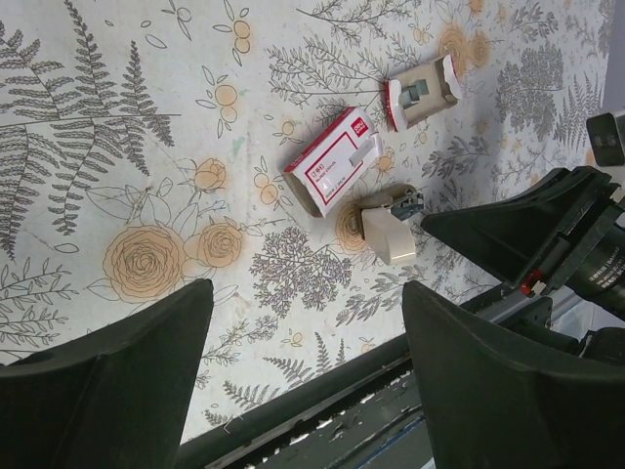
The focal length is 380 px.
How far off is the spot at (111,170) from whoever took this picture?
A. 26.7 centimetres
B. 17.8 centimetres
B
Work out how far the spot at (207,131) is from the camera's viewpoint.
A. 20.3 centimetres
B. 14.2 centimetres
A
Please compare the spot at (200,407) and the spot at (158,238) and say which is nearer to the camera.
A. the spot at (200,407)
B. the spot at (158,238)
B
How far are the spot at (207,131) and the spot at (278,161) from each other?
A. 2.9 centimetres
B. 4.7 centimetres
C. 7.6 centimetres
B
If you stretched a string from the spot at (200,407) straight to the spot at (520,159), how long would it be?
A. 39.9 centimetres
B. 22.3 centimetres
A
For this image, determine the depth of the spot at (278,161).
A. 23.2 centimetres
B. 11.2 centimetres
A
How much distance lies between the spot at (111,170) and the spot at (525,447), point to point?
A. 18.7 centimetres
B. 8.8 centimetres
A
